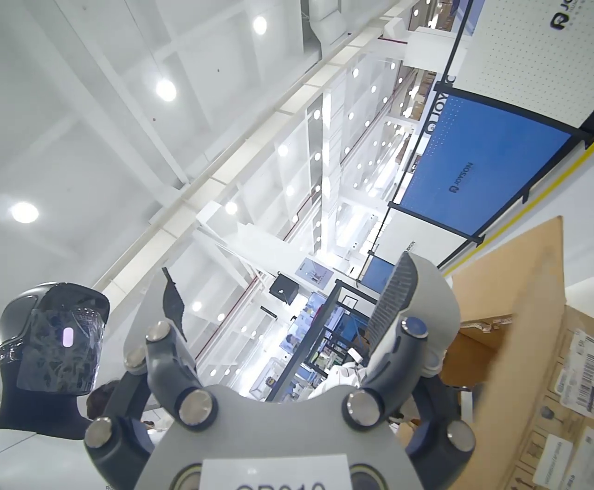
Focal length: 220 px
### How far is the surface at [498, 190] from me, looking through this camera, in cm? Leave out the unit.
199.3

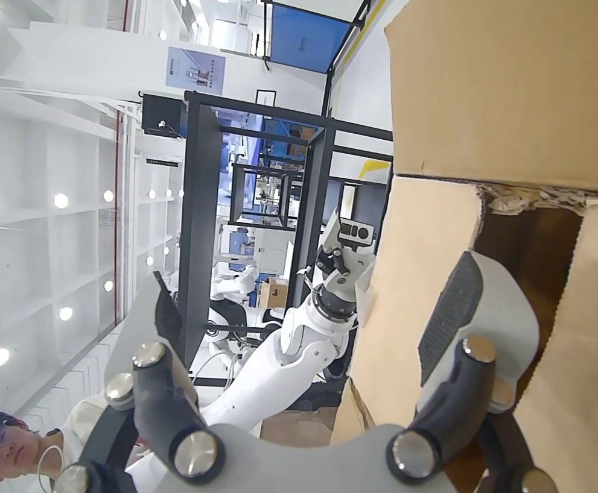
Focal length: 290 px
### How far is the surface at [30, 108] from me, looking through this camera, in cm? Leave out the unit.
326.1

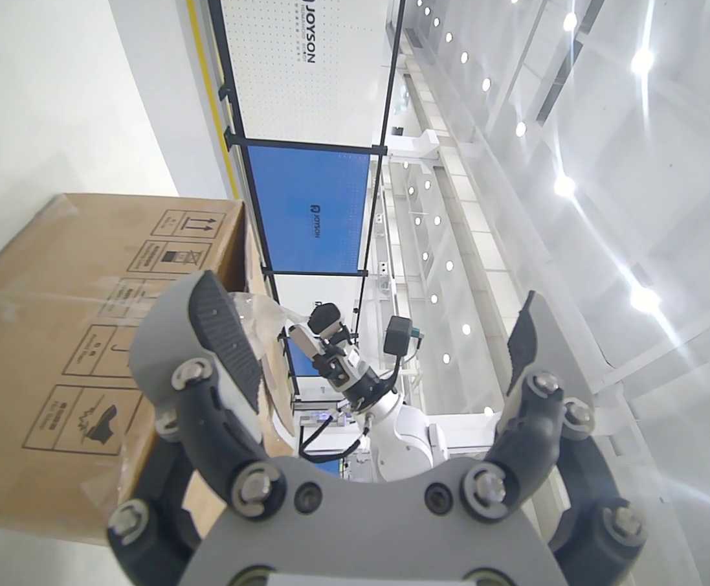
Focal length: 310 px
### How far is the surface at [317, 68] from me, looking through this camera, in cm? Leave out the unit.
186.1

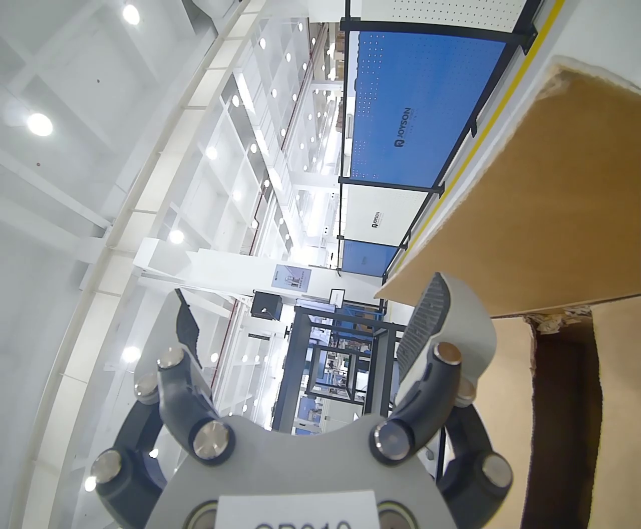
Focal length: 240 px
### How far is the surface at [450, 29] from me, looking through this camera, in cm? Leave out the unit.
134.7

